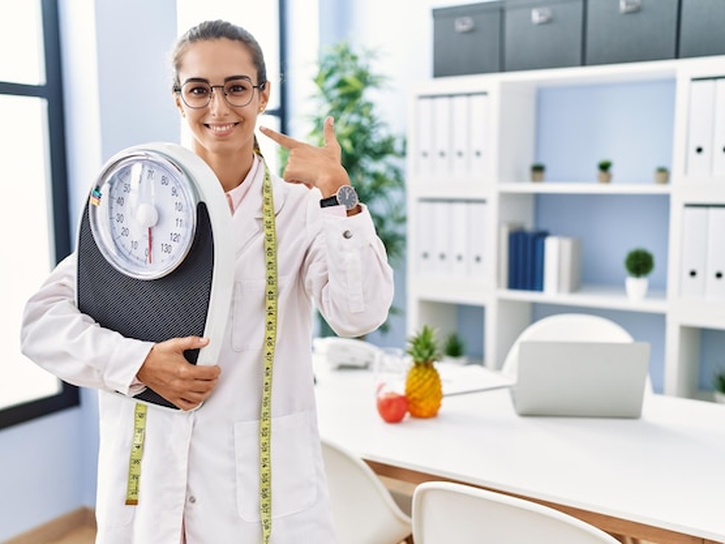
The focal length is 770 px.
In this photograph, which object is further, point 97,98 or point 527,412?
point 97,98

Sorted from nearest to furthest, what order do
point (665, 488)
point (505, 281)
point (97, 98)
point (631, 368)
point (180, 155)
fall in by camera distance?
point (180, 155)
point (665, 488)
point (631, 368)
point (97, 98)
point (505, 281)

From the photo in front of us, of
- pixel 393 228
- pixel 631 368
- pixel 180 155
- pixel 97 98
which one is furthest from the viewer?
pixel 393 228

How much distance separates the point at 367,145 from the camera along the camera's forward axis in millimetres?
3747

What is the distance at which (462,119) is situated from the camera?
11.3 feet

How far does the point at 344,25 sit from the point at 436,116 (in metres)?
1.03

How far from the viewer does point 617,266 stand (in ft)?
11.7

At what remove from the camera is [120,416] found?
49.6 inches

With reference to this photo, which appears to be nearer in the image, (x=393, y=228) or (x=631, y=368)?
(x=631, y=368)

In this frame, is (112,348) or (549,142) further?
(549,142)

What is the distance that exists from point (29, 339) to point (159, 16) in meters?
1.82

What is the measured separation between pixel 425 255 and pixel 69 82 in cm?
172

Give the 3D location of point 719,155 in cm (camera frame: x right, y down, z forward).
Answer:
(134, -44, 292)

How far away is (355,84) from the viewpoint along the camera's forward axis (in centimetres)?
367

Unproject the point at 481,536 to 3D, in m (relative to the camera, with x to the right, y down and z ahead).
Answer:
(0.22, 0.50, 1.45)

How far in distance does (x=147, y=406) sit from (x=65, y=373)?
5.5 inches

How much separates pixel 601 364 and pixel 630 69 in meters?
1.52

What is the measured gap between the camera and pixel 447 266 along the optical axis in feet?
11.7

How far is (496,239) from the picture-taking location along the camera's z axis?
3429 mm

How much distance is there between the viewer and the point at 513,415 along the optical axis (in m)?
2.11

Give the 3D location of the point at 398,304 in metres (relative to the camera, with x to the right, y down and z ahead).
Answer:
(0.20, 0.18, 4.21)

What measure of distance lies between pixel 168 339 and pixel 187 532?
33 centimetres

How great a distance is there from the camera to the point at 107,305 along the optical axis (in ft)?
4.01
